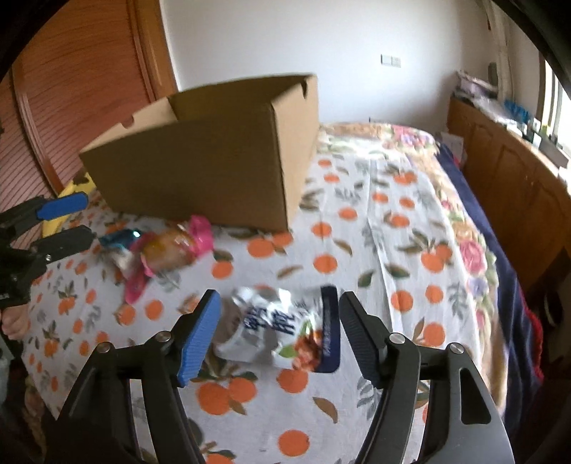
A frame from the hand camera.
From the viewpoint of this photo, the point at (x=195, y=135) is 0.151 m away.
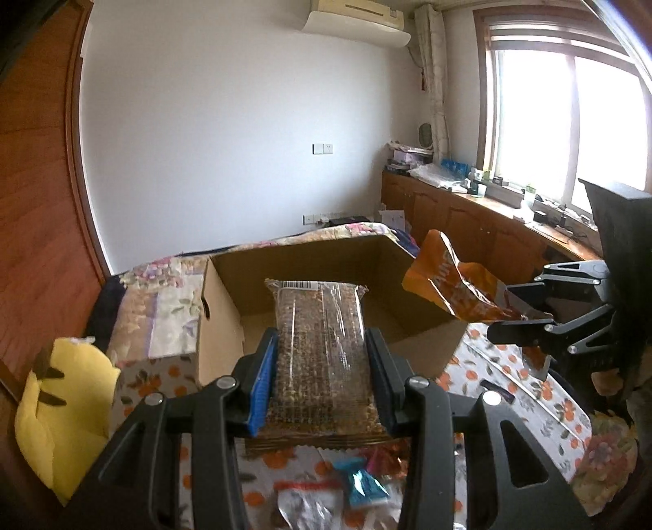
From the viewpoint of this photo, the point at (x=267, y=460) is 0.216 m away.
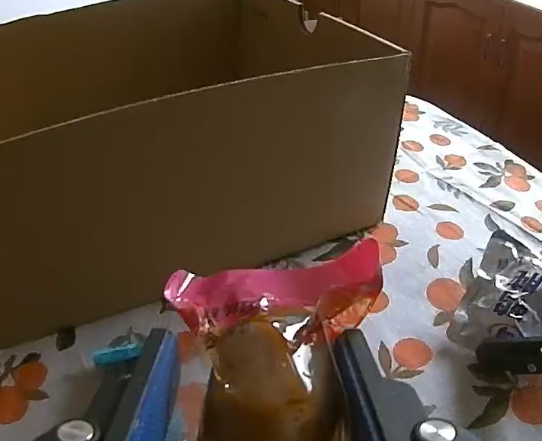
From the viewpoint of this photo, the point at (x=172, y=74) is 0.418 m away.
